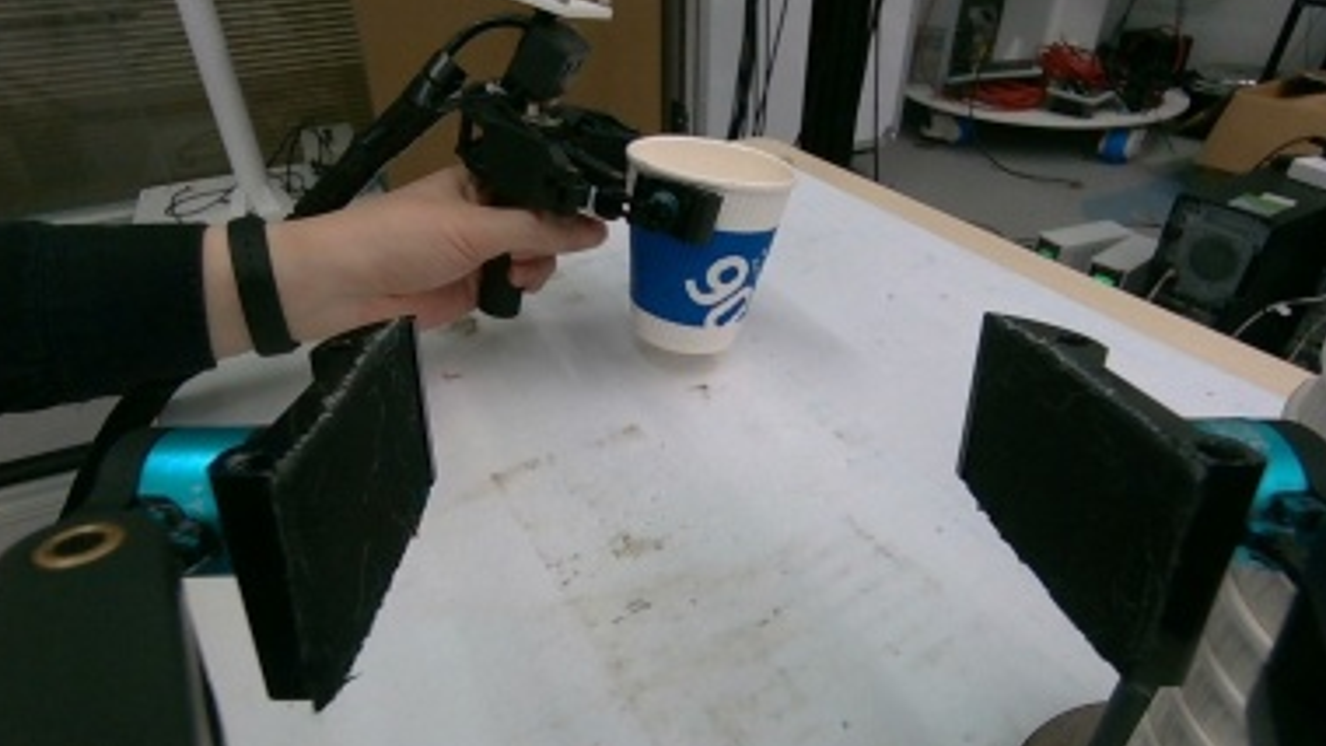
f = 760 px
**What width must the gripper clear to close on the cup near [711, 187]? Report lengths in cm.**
Approximately 6.5 centimetres

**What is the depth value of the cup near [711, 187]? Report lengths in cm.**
Approximately 33.4 centimetres

